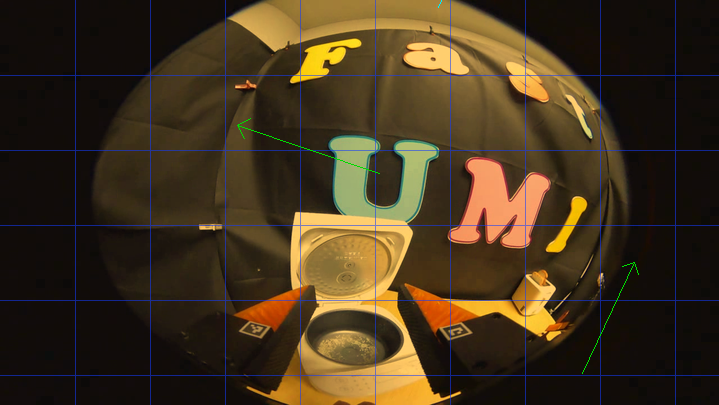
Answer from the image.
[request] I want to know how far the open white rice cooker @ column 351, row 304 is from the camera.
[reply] Roughly 39.3 centimeters
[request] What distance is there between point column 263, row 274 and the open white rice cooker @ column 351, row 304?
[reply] Roughly 56.5 centimeters
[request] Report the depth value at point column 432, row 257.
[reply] Roughly 56.6 centimeters
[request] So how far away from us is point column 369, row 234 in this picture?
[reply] Roughly 33.3 centimeters
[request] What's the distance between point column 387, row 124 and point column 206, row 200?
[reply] Roughly 73.3 centimeters
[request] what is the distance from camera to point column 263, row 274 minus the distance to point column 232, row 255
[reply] Roughly 9.6 centimeters
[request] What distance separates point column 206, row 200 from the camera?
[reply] Roughly 52.1 centimeters
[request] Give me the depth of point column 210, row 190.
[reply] Roughly 53.4 centimeters
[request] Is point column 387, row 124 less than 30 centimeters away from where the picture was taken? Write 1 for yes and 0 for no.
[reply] 0
